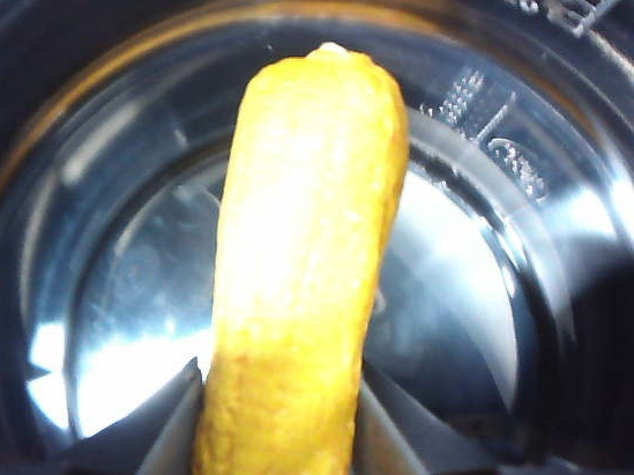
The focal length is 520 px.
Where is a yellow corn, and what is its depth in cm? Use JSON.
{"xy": [299, 281], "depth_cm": 10.4}
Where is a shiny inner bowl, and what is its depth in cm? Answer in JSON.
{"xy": [90, 338], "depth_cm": 17.9}
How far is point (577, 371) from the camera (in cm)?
16.4
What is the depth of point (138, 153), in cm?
16.8
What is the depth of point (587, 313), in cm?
16.1
